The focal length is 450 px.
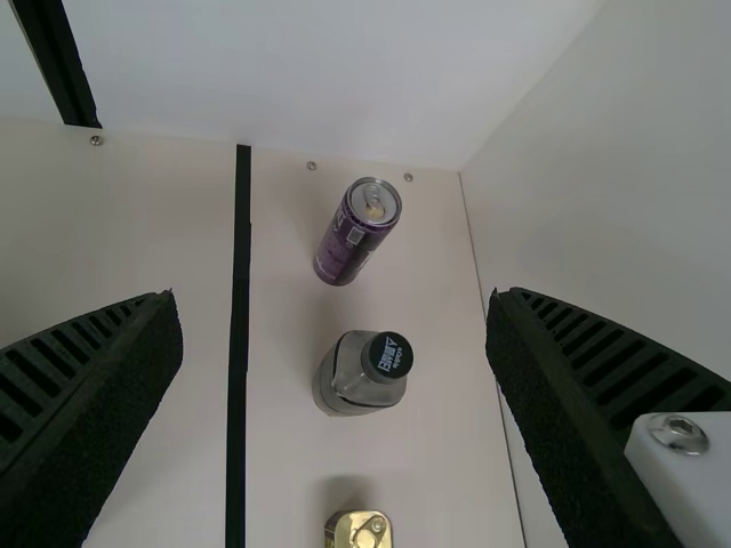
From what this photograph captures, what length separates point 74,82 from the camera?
46.9cm

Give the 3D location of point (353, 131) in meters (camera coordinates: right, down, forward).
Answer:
(-0.017, -0.183, 0.579)

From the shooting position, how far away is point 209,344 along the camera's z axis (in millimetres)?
474

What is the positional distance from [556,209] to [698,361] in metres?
0.21

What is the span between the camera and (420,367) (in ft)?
1.77

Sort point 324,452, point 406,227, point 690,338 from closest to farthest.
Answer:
point 690,338, point 324,452, point 406,227

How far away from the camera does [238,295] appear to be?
0.50m

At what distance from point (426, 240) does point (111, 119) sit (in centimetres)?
41.5

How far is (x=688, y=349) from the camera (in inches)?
13.65

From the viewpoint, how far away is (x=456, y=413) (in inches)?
20.88

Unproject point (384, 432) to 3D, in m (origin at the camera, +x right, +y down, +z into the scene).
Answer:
(0.020, 0.175, 0.495)

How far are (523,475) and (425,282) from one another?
25.5cm

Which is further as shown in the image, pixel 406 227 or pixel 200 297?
pixel 406 227

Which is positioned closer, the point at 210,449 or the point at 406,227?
the point at 210,449

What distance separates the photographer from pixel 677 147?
360mm

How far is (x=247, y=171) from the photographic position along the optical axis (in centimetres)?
56.8

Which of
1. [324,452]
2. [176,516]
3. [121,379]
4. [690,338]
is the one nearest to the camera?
[121,379]

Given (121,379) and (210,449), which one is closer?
(121,379)

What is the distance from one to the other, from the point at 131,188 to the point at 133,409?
0.50 metres

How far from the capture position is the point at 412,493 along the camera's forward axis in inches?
18.88

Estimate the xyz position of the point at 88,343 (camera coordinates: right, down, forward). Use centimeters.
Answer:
(-5.1, 1.3, 8.2)

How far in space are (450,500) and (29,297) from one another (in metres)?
0.48

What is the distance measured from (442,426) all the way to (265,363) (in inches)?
8.48
